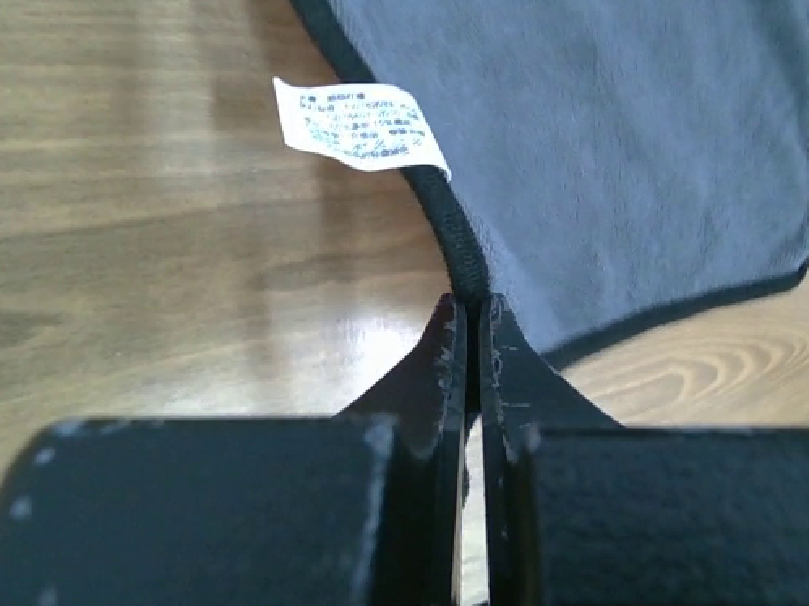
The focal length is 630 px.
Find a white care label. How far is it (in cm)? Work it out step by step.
Location: (370, 127)
Opposite edges: (358, 168), (366, 84)
Apparent span = sqrt((366 - 358)**2 + (168 - 84)**2) = 84 px
Actual span ~ 2.0 cm
Distance from the camera = focal length * actual span / apparent span = 630 * 2.0 / 84 = 15.0 cm
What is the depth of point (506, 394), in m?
0.085
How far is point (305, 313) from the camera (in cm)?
19.8
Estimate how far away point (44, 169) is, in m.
0.161
